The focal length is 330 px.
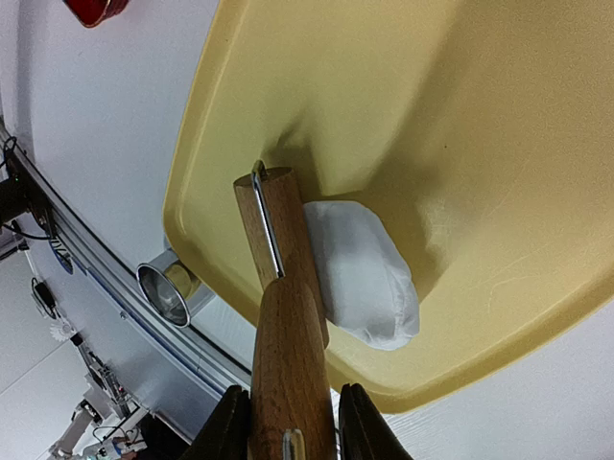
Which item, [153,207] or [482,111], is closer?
[482,111]

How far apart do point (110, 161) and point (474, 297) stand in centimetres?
29.4

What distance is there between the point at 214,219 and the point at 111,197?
14.6 cm

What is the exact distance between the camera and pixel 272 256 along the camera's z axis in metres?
0.140

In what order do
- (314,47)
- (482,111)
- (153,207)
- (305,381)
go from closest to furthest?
(305,381)
(482,111)
(314,47)
(153,207)

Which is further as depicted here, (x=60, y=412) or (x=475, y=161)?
(x=60, y=412)

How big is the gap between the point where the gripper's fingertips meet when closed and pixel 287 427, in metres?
0.022

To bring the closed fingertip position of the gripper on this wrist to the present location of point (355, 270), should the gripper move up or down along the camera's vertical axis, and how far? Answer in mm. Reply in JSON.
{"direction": "up", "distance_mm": 33}

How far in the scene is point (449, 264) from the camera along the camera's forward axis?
0.145 meters

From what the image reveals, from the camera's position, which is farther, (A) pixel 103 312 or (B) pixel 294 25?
(A) pixel 103 312

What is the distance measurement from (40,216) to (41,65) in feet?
0.754

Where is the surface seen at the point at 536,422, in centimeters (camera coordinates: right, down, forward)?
(15.9, 12.9, 15.7)

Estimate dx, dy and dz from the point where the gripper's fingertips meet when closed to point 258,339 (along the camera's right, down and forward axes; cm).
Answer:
(-1.7, -1.4, 1.5)

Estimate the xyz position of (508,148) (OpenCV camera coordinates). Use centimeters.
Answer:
(8.1, -3.2, 10.9)

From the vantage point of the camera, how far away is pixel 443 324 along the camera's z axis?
0.531ft

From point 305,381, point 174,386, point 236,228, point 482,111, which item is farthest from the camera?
point 174,386

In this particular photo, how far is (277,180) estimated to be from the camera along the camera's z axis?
140mm

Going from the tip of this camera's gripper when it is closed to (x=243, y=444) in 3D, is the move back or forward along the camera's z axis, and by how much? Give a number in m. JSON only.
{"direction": "back", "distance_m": 0.026}

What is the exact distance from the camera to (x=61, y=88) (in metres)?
0.256

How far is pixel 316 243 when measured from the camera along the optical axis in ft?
0.506

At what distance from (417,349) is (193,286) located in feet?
0.539

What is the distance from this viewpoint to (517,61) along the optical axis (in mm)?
92

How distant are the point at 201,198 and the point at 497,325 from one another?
19.3 centimetres

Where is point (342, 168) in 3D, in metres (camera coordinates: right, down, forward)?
(0.019, -0.029, 0.151)

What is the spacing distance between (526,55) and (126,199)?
0.993ft

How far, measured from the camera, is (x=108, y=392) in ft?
2.419

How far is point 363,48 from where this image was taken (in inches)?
4.71
